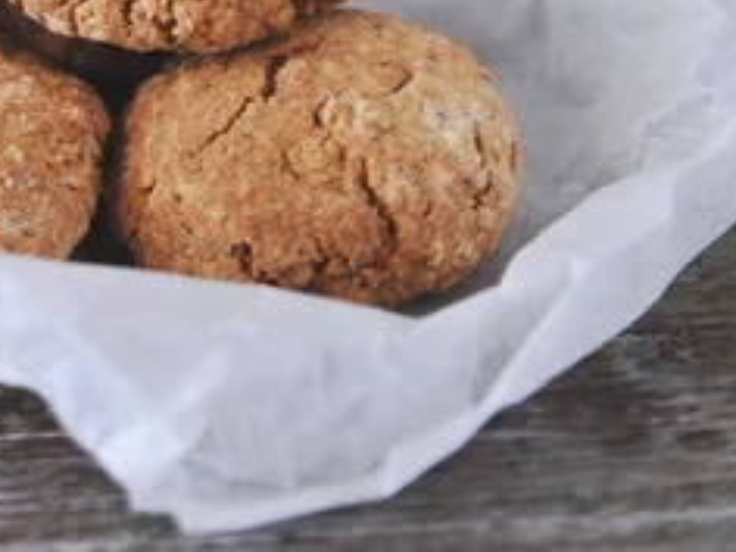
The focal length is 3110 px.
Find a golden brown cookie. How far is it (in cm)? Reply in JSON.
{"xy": [319, 163], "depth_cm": 40.5}
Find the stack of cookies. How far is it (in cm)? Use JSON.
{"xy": [60, 38], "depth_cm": 44.1}
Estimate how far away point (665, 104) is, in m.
0.438
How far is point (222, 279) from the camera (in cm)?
40.3
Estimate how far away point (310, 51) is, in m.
0.421
